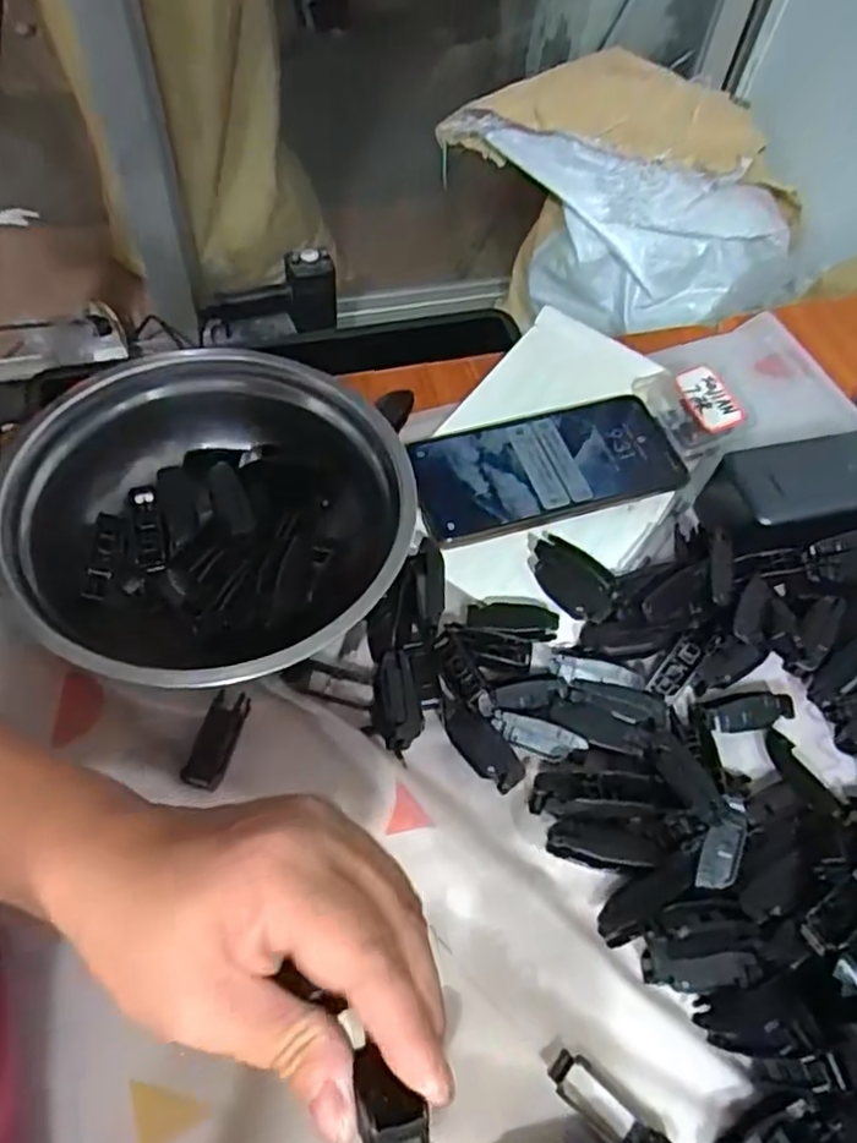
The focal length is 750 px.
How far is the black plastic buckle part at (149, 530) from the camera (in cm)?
42.3
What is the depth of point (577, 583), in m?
0.418
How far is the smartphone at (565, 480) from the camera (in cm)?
46.2
